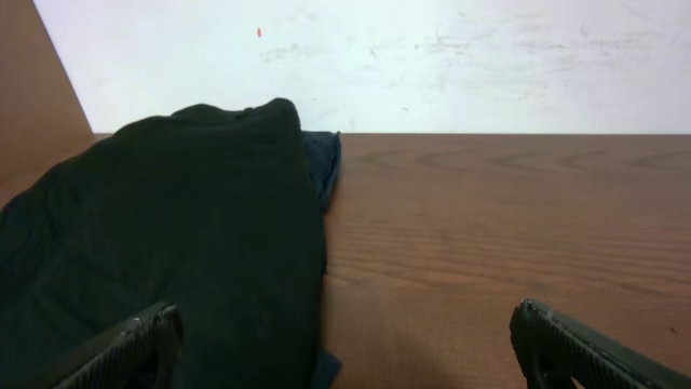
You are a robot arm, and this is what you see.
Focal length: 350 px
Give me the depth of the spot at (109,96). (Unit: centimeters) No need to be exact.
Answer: 62 cm
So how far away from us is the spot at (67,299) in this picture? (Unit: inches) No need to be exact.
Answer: 9 in
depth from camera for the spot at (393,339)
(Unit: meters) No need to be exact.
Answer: 0.27 m
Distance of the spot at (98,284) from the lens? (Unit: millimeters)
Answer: 245 mm
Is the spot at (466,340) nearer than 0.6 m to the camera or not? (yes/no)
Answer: Yes
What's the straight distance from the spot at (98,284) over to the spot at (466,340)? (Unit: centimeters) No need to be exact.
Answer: 27 cm
